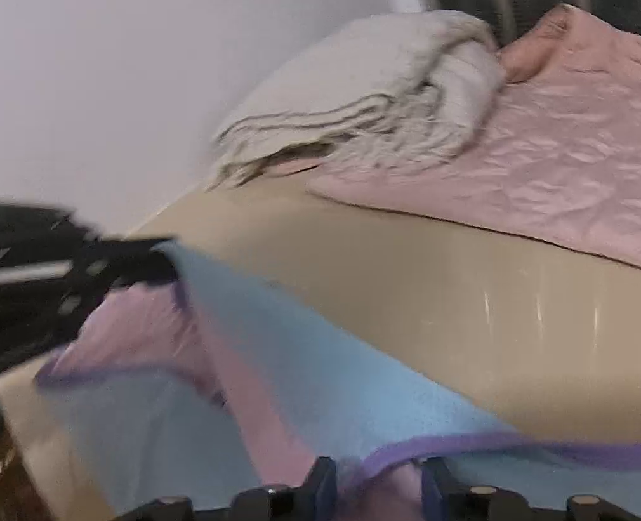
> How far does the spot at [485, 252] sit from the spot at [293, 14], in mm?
600 millimeters
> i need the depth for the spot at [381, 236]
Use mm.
338 millimeters
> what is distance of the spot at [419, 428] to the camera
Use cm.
16.6 centimeters
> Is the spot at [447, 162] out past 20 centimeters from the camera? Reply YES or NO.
YES
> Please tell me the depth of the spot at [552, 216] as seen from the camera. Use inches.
11.0 inches
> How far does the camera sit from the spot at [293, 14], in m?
0.699 meters
